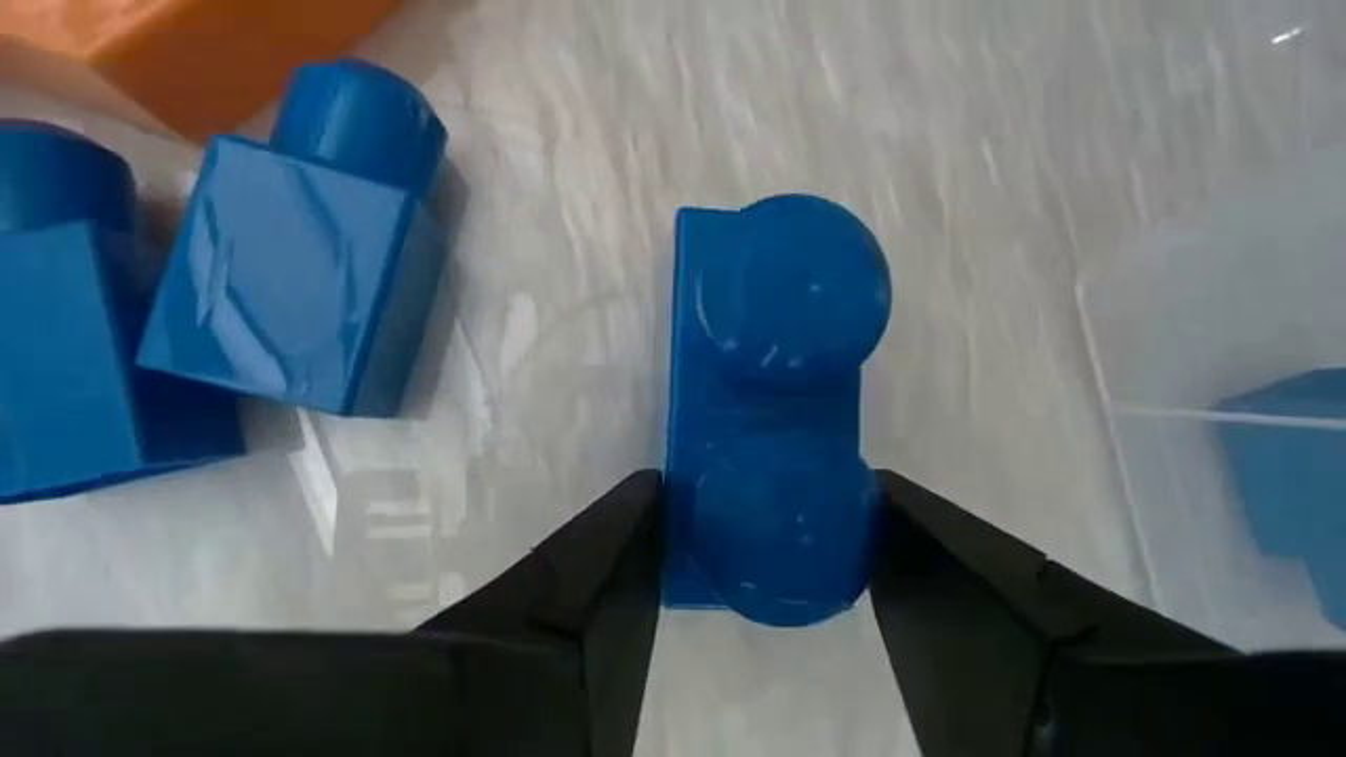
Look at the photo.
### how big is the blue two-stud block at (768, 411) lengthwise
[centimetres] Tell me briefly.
Around 5.4 cm long.

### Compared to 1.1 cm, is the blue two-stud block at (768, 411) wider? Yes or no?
Yes.

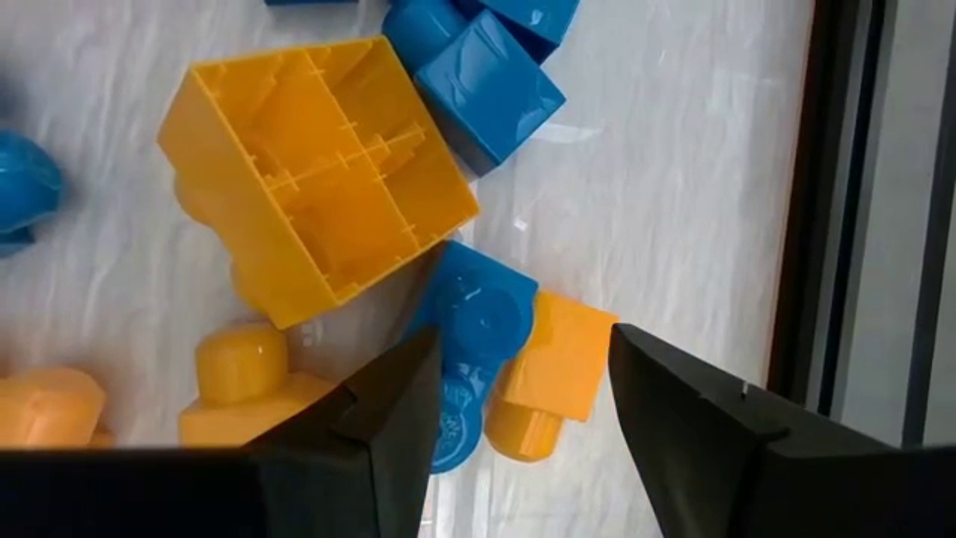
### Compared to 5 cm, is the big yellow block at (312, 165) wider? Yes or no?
Yes.

